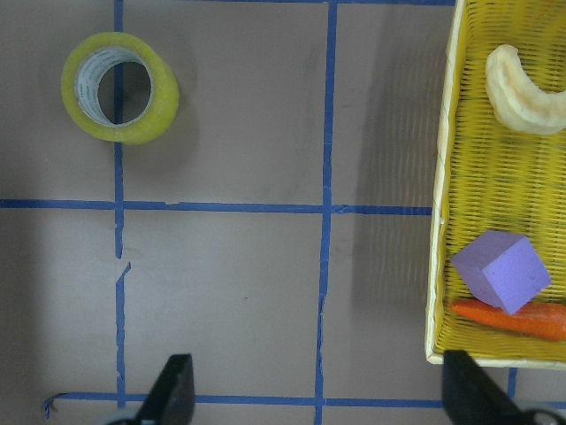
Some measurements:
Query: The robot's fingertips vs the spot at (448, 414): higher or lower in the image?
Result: higher
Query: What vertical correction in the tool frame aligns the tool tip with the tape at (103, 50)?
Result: up 19.7 cm
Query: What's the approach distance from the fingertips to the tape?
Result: 28.1 cm
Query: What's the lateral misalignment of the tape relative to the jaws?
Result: left 20.2 cm
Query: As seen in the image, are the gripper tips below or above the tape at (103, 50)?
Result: below
